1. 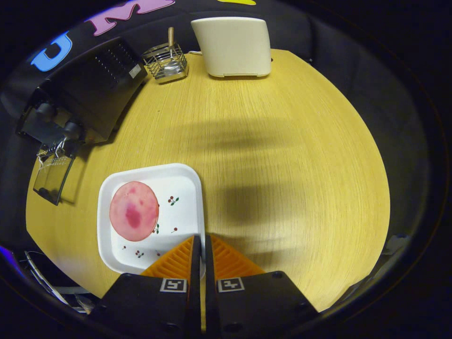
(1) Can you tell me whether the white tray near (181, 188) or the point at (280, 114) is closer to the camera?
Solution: white tray near (181, 188)
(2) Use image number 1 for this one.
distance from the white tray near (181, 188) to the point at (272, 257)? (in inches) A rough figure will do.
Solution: 6
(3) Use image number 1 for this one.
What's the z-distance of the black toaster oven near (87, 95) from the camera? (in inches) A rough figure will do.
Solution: 5
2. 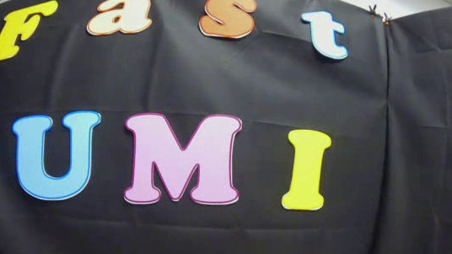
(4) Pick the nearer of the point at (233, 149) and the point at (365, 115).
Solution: point at (233, 149)
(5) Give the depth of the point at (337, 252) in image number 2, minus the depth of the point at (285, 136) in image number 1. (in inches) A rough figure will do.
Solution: 29
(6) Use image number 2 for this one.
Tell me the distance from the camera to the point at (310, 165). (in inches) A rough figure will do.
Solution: 39
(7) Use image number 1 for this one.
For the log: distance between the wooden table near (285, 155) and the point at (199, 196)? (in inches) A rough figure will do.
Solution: 5
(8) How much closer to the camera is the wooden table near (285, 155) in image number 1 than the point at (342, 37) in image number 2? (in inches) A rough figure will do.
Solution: 38
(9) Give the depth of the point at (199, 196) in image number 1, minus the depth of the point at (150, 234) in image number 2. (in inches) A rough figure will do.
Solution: -26
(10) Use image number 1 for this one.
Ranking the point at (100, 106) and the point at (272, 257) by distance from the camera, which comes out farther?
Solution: point at (100, 106)
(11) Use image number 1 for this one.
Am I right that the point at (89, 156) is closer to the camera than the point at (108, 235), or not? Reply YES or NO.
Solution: NO
